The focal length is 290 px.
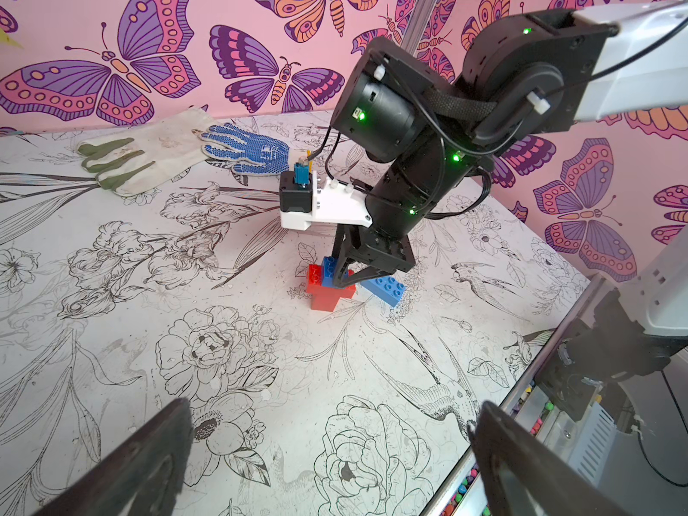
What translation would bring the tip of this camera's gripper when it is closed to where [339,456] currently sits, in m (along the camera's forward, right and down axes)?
(0.222, -0.004, 0.154)

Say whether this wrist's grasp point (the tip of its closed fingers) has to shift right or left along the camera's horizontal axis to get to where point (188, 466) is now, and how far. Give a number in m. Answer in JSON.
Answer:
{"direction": "left", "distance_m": 0.147}

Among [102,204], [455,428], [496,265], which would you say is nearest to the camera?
[455,428]

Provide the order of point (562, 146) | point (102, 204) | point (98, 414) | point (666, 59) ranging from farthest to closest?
point (562, 146)
point (102, 204)
point (98, 414)
point (666, 59)

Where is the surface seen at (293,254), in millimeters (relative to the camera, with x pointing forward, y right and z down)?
(458, -82, -5)

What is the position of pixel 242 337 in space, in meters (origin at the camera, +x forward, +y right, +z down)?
(0.362, -0.128, 0.093)

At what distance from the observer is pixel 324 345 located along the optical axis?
38.6 centimetres

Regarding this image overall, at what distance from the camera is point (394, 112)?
221mm

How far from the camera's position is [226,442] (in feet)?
0.97

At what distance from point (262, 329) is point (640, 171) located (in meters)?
0.74

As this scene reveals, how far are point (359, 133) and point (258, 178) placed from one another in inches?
13.92

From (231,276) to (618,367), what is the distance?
21.16 inches

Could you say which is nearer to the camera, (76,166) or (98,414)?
(98,414)

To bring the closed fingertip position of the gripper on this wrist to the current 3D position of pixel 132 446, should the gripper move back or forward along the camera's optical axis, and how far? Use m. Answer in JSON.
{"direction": "back", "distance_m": 0.025}

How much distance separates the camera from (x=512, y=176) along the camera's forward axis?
734 mm

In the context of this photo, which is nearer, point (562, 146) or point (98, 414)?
point (98, 414)

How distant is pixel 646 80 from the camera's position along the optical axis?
0.19m

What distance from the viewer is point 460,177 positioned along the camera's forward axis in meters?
0.25

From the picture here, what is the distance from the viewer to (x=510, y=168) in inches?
28.75

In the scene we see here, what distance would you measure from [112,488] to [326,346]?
1.087 feet

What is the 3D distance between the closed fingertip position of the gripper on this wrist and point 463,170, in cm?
21.6

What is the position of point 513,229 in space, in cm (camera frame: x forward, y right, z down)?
(69.1, 39.9, -6.4)

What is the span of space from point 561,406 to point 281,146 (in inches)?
25.32

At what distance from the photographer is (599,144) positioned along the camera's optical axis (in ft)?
1.95

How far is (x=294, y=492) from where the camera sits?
290mm

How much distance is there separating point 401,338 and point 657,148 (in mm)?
582

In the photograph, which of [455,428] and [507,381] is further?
[507,381]
